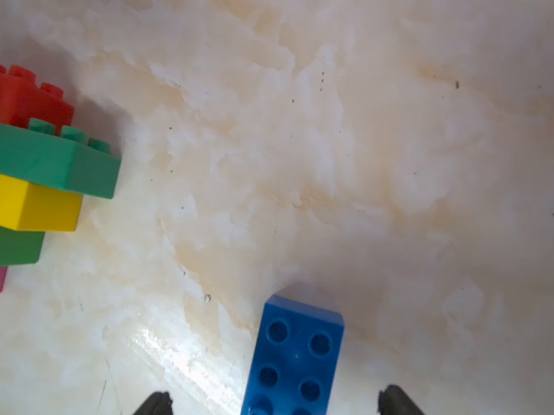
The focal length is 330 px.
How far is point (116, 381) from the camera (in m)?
0.15
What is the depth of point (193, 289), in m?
0.15
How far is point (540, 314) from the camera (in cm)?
13.2
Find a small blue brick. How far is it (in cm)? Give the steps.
Pixel: (298, 344)
Edges: (251, 365), (332, 383)
Span in pixels = sqrt((332 - 251)**2 + (383 - 365)**2) = 83 px
Real span ~ 3.1 cm
Distance from the camera = focal length * real span / span in pixels = 330 * 3.1 / 83 = 12.3 cm
